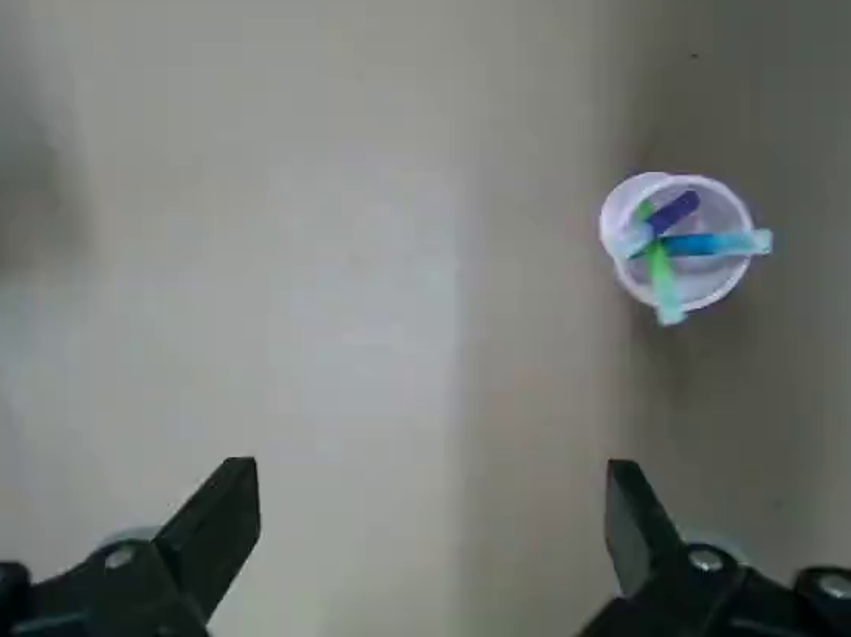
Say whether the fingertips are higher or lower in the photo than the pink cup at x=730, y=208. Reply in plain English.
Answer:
The fingertips are lower in the photo.
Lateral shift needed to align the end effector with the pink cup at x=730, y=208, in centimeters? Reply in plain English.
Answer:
To line the gripper up with the pink cup at x=730, y=208, it needs to move 17.7 cm to the right.
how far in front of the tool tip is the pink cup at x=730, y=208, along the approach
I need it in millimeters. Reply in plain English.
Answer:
Looking down the gripper's axis, the fingertips are behind the pink cup at x=730, y=208 by 251 mm.
